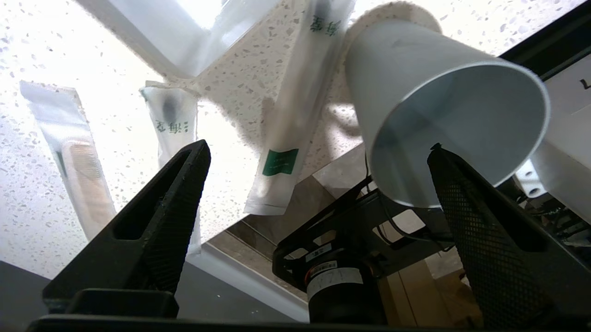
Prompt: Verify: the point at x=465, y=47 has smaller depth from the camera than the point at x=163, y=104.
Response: yes

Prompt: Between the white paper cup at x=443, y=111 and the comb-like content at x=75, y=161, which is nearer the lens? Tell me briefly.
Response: Looks like the white paper cup.

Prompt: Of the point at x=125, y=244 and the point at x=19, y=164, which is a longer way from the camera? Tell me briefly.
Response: My answer is the point at x=19, y=164.

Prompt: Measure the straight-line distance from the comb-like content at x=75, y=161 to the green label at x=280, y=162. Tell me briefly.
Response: roughly 17.9 cm

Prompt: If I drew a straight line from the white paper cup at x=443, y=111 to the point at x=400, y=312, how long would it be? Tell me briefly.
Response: ~109.0 cm

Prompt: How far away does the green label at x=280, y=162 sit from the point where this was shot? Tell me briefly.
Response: The depth is 26.1 cm.

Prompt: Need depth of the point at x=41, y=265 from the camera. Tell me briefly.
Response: The camera is 34.8 cm from the point at x=41, y=265.

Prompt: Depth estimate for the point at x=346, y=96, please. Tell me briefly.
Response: 23.6 cm, roughly.

